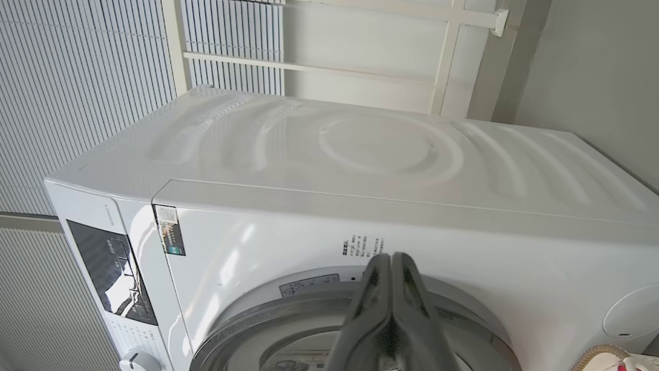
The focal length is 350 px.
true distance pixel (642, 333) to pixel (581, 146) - 16.2 inches
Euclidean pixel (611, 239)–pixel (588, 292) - 3.1 inches
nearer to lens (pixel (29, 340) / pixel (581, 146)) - pixel (581, 146)
